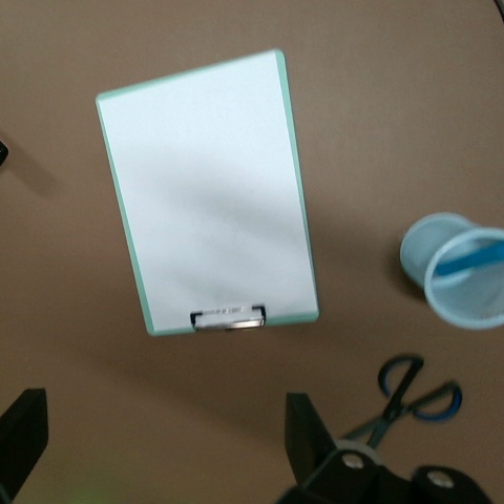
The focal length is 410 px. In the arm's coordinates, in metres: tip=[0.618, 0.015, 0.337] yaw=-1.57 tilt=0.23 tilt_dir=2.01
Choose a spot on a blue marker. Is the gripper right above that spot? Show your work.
Blue marker: at (503, 251)
Where the gripper would land: (243, 244)
Offset right in the picture: about 0.226 m
Offset up in the picture: about 0.020 m
Picture right, in the arm's axes = (cos(yaw), sin(yaw)) = (cos(-1.57), sin(-1.57)) = (0.001, -1.000)
Picture up, in the arm's axes = (-sin(yaw), cos(yaw)) = (1.000, 0.001)
Move = offset right * picture right + offset up * picture up = 0.226 * (0.001, -1.000) + 0.020 * (1.000, 0.001) = (0.020, -0.226) m
Target = tip + move = (0.618, 0.015) + (0.020, -0.226) = (0.638, -0.211) m
Distance to move = sqrt(0.020^2 + (-0.226)^2) = 0.227 m
Lined up (within 0.02 m)? 0.227 >= 0.02, so no
